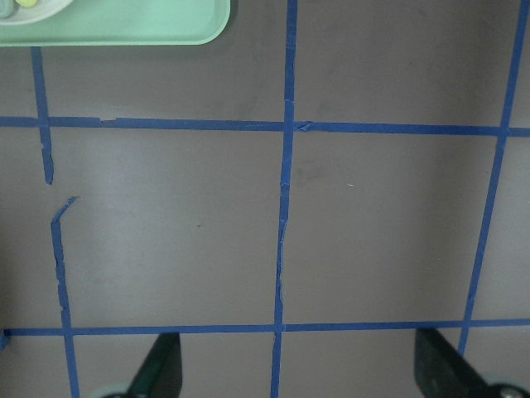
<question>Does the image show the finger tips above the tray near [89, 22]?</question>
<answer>No.</answer>
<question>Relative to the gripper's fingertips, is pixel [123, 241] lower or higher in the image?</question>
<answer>Higher.</answer>
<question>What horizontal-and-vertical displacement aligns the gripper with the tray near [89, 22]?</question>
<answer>Left 0.179 meters; up 0.201 meters.</answer>
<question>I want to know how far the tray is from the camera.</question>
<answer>Around 0.357 meters.</answer>
